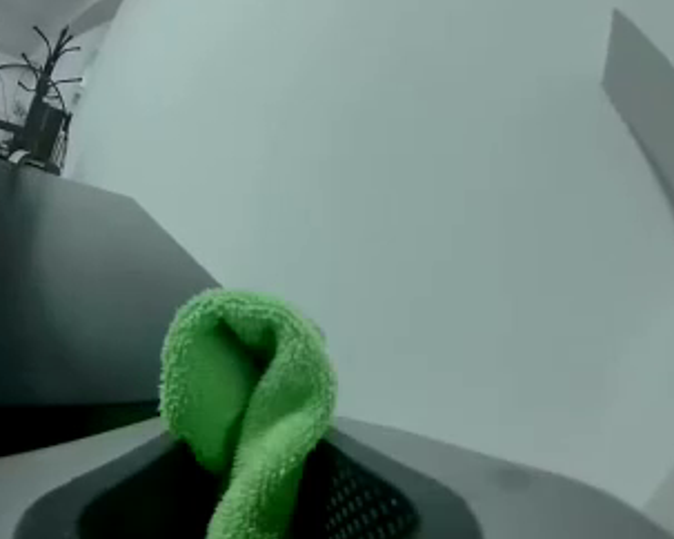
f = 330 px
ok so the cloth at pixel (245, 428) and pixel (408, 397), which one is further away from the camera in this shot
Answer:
pixel (408, 397)
